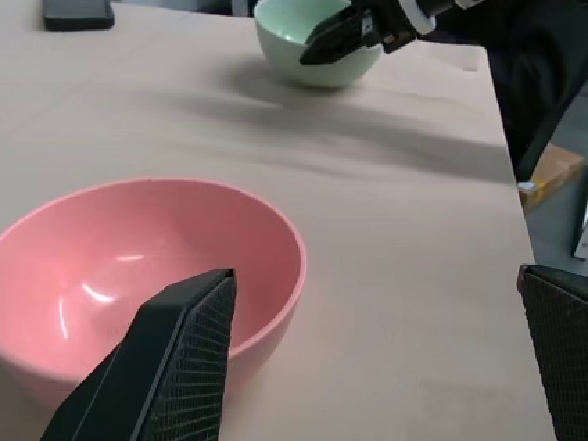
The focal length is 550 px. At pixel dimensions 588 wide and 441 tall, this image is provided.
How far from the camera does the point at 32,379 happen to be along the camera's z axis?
197 millimetres

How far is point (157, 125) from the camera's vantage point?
46.7 centimetres

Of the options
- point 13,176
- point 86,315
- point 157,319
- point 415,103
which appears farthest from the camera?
point 415,103

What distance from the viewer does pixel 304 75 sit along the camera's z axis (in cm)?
50.8

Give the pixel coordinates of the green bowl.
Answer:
[308, 20]

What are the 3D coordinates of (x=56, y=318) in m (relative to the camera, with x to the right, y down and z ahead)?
(-0.112, 0.046, 0.262)

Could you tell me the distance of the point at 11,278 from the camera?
24.8 cm

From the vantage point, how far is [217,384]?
90 millimetres

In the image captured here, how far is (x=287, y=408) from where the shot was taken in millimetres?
246

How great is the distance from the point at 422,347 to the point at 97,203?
183 millimetres

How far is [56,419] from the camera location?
0.211 feet

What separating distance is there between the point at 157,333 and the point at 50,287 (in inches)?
8.53

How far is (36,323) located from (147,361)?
0.208 m

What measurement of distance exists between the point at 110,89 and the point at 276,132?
0.177m

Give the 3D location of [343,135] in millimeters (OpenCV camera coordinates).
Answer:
(42, -72, 464)

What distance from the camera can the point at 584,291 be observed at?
78mm

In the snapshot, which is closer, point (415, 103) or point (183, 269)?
point (183, 269)

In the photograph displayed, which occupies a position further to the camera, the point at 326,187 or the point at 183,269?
the point at 326,187
